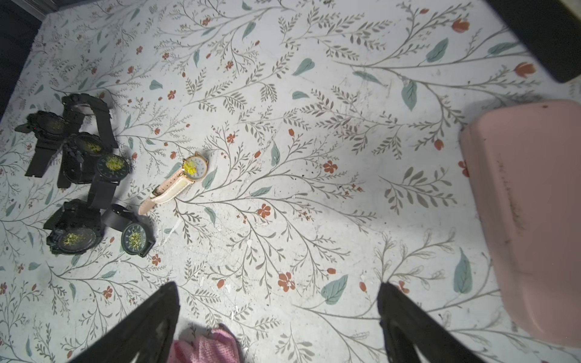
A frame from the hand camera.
Operator: Imagine someone sliding the pink-strapped watch over to the pink case at (521, 145). Right or left, in the image?
Robot: right
Operator: Would you say the pink-strapped watch is farther from the viewer than the pink case at (521, 145), or closer to the viewer?
Robot: farther
Operator: Gripper should approach the pink case at (521, 145). Up or down in the image?
Robot: up
